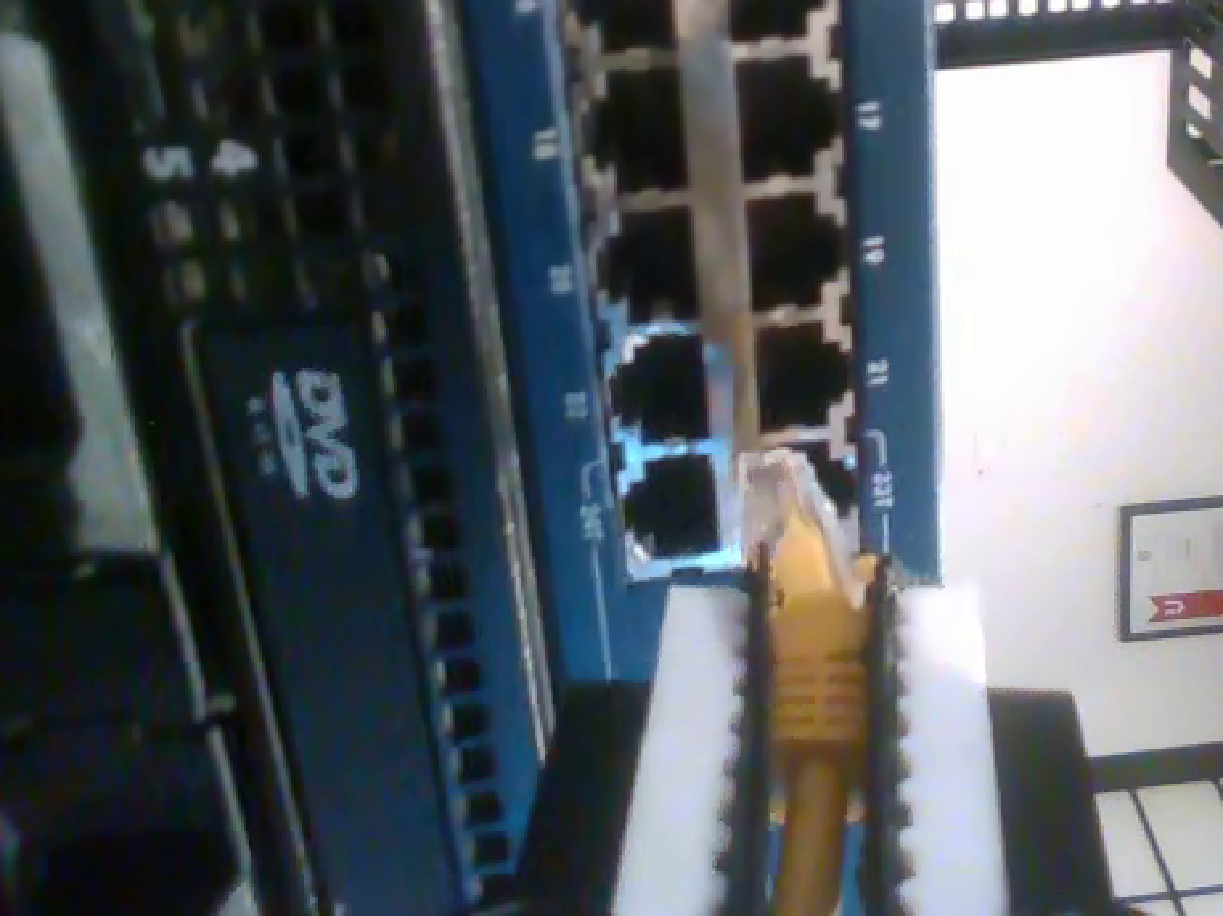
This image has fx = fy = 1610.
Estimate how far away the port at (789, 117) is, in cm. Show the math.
True span ≈ 1.1 cm
Edge pixels: (785, 58), (793, 172)
Span in pixels = √((793 - 785)² + (172 - 58)²) = 114 px
Distance from the camera = focal length × true span / span in pixels = 1610 × 1.1 / 114 = 15.5 cm
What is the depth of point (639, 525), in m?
0.173
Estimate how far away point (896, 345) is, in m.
0.167
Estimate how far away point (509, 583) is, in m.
0.161
